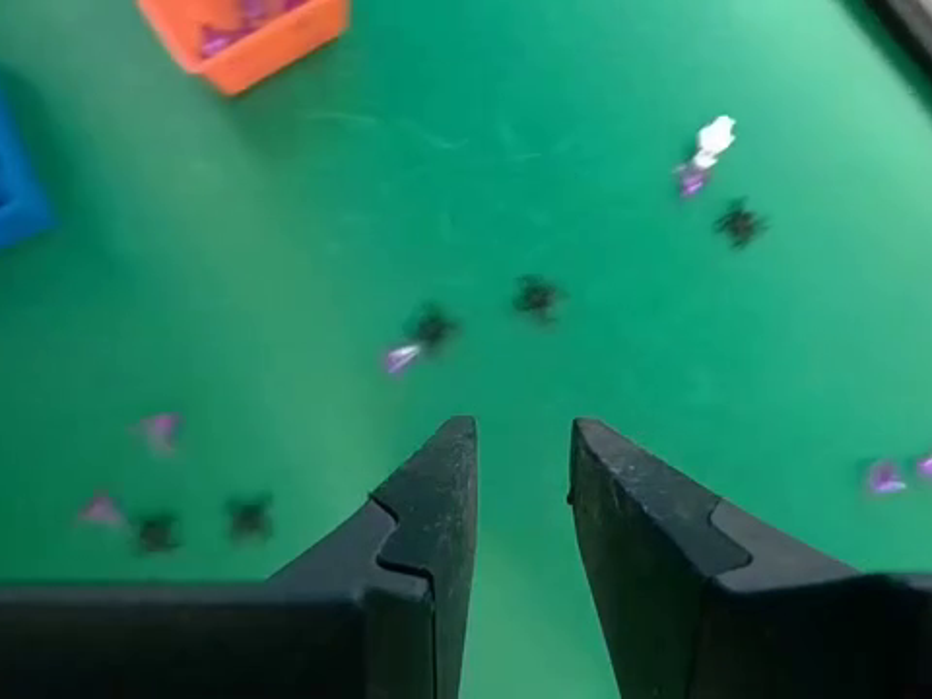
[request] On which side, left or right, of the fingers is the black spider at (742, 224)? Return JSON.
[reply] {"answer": "right"}
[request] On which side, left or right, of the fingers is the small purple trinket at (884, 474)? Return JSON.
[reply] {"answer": "right"}
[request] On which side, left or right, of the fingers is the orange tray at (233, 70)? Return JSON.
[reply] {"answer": "left"}
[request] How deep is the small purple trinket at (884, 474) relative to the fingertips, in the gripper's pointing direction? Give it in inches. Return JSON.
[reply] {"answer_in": 9.6}
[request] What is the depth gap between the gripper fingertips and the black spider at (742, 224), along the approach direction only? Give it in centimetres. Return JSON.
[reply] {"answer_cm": 31.8}
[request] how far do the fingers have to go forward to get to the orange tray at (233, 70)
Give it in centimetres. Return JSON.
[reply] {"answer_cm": 31.1}
